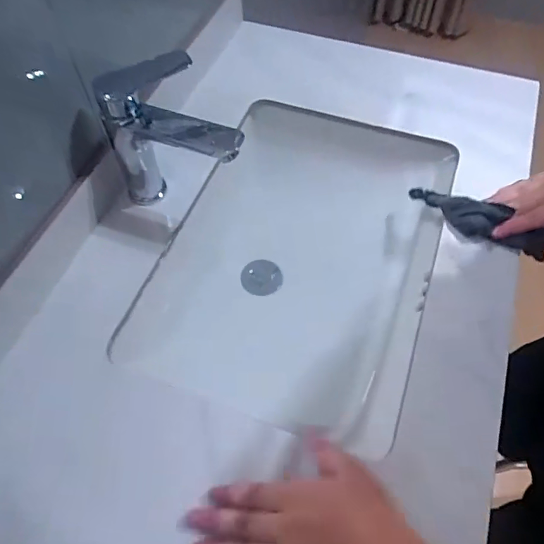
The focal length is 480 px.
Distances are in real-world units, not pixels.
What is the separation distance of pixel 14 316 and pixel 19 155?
0.201m

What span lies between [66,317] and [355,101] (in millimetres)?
492

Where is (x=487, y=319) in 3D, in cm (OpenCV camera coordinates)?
(22.8, 5.0, 50.4)

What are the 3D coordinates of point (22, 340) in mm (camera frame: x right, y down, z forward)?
(-283, 78, 540)

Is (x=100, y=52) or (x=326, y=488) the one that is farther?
(x=100, y=52)

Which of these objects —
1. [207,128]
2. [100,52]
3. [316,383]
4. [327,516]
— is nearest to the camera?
[327,516]

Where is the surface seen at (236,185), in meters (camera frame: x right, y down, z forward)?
(-0.053, -0.127, 0.702)

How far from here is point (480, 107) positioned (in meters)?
0.685

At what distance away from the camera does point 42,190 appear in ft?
2.051

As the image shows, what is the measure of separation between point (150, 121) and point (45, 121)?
156mm

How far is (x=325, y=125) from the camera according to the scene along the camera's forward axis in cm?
68.4

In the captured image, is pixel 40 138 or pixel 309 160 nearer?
pixel 40 138

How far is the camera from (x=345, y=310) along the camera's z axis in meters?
0.693

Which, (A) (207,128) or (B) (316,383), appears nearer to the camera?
(A) (207,128)

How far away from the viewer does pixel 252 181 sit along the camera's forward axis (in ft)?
2.318

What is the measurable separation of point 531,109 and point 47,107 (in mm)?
644

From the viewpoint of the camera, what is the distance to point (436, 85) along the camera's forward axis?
0.712 metres

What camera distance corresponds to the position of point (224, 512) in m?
0.395

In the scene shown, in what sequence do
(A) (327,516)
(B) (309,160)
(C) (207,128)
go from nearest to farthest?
(A) (327,516) → (C) (207,128) → (B) (309,160)

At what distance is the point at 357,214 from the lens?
0.703m

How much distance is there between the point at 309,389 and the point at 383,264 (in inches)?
8.31

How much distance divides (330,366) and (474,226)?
257 mm
